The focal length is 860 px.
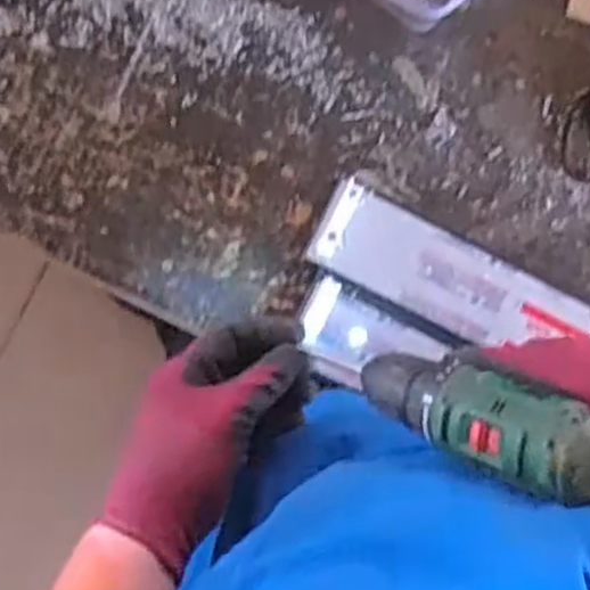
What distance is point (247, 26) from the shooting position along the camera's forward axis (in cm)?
72.6

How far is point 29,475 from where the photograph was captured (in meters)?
1.349

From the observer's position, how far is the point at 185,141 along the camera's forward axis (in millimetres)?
723

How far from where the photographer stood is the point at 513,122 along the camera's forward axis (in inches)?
29.39

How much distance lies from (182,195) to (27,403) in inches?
29.27

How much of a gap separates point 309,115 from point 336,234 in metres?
0.111

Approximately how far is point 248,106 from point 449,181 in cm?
18.7

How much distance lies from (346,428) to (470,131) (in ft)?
1.008

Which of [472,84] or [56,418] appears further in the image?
[56,418]

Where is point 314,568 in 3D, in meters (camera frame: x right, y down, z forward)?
(0.009, 0.123, 0.399)

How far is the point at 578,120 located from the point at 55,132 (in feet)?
1.499

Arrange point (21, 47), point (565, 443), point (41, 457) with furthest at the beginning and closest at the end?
1. point (41, 457)
2. point (21, 47)
3. point (565, 443)

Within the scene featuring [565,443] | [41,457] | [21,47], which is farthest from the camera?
[41,457]

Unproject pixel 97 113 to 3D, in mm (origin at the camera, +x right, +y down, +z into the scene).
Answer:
(-167, -154, 719)

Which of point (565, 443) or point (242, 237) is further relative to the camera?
point (242, 237)

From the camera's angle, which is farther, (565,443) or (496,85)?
(496,85)

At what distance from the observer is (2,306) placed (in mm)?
1324

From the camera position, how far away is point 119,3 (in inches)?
28.14

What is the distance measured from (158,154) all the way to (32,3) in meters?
0.167

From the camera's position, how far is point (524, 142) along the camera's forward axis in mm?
748

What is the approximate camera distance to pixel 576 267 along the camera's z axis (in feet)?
2.493

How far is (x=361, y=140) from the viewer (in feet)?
2.409

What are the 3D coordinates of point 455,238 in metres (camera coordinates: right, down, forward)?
(0.134, -0.048, 0.710)
